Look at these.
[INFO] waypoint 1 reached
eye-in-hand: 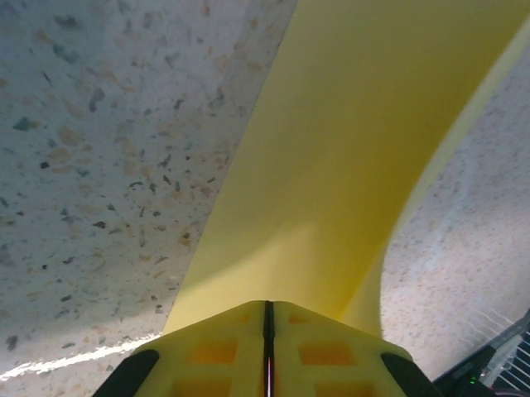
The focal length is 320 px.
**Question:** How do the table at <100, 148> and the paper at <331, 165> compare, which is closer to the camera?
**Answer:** table

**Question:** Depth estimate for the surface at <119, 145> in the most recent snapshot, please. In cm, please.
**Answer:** 7.2

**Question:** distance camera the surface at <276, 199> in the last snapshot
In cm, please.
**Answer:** 10.5

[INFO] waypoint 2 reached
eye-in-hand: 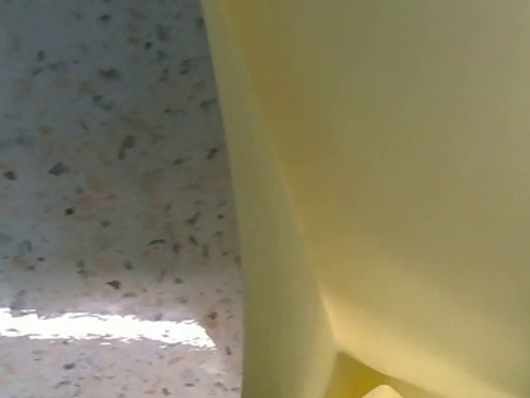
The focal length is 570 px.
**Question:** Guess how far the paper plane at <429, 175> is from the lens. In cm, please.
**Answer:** 13.1

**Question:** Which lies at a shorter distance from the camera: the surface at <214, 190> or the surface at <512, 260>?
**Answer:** surface at <214, 190>

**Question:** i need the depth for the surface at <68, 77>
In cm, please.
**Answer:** 10.4

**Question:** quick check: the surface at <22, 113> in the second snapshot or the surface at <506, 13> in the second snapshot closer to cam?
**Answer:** surface at <22, 113> in the second snapshot

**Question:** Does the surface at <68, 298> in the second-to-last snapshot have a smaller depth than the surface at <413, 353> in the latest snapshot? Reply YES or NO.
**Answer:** YES

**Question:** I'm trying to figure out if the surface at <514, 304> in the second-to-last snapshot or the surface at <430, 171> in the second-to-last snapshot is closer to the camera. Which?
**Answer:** surface at <430, 171> in the second-to-last snapshot

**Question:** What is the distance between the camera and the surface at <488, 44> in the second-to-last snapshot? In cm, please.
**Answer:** 13.7

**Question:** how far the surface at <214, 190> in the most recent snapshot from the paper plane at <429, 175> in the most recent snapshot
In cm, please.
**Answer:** 5.0

